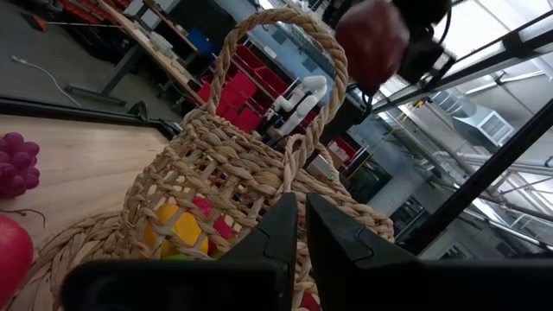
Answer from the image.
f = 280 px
**Shift the hand to face the basket handle located at (x=285, y=15): how much over and up or down? Roughly is fine.**
1 centimeter to the left; 9 centimeters up

**Along the approach direction, how far is the basket handle located at (x=285, y=15) past the fingertips? Roughly is fine.**
approx. 14 centimeters

